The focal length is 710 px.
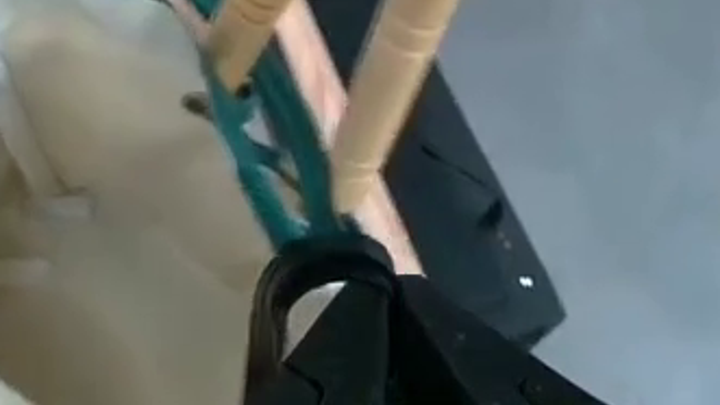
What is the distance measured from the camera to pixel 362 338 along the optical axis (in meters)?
0.08

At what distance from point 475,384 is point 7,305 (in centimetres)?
28.9

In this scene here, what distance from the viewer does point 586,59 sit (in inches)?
58.10

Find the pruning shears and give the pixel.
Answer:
(281,299)

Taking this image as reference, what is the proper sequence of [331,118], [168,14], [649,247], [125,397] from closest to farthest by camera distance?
[168,14] → [125,397] → [331,118] → [649,247]

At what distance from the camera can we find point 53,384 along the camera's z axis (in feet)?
0.96

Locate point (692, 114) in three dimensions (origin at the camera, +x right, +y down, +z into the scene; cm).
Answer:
(67.5, -18.0, 145.0)

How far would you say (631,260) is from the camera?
1.29m

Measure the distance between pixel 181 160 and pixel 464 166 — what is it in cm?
52.3

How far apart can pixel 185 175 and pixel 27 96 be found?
0.06 metres

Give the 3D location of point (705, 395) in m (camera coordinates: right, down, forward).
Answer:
(0.572, 0.318, 1.197)

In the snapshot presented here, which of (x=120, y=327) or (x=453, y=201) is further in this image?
(x=453, y=201)

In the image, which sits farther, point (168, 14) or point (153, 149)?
point (153, 149)

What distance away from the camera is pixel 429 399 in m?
0.08

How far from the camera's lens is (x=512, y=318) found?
687mm

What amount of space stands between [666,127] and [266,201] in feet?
4.64

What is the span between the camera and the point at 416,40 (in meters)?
0.18

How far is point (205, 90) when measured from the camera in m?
0.22
